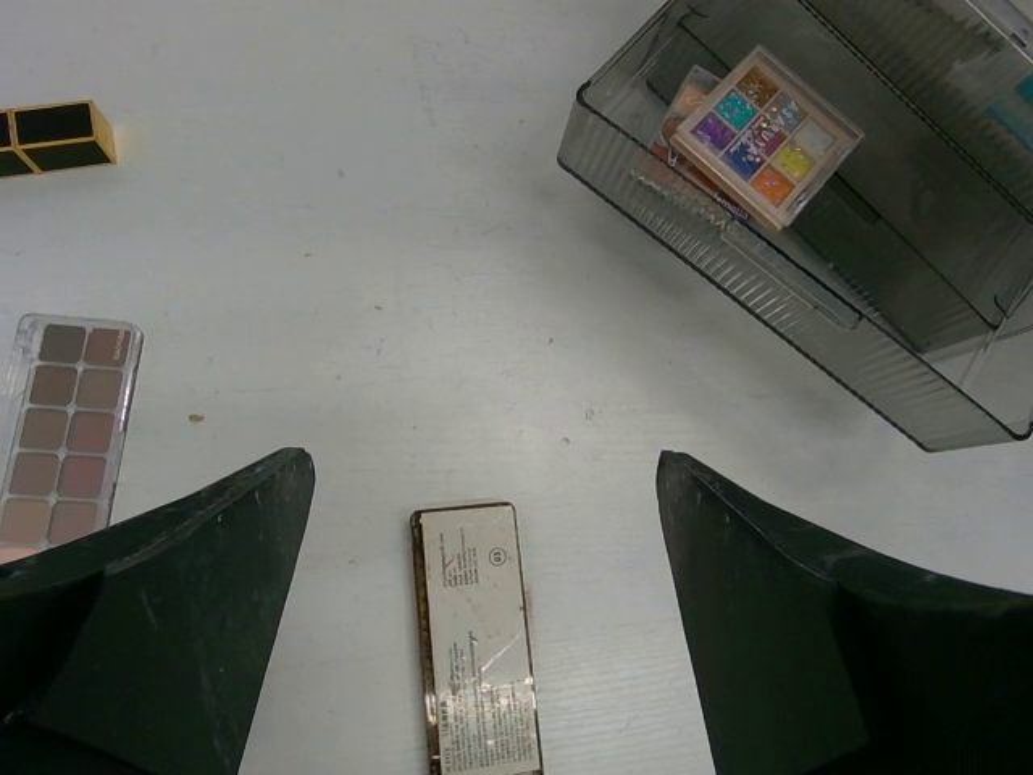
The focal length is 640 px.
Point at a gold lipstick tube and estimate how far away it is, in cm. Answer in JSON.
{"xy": [49, 138], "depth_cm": 31.0}
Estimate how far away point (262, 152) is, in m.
0.35
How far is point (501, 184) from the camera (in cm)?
36.8
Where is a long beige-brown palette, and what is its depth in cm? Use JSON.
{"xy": [476, 638], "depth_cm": 29.8}
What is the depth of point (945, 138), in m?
0.29
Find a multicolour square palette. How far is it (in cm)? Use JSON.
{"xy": [762, 133], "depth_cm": 31.0}
